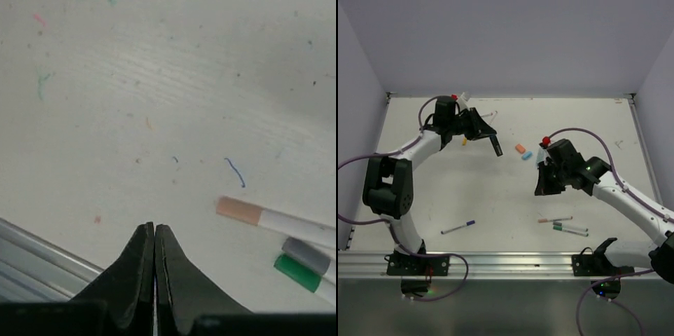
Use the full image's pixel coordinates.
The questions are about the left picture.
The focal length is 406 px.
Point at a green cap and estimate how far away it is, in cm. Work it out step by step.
Pixel: (294, 272)
Opposite edges: (277, 259), (318, 286)
Apparent span = √((318 − 277)² + (286 − 259)²) = 49 px
Real span ≈ 3.2 cm
Depth = focal length × real span ÷ apparent span = 406 × 3.2 ÷ 49 = 26.5 cm
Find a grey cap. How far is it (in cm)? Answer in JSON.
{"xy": [301, 251], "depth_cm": 27.2}
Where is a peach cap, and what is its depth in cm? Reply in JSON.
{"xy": [237, 209], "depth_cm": 28.4}
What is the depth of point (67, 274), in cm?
37.8
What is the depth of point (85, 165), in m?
0.333
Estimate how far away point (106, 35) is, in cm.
28.8
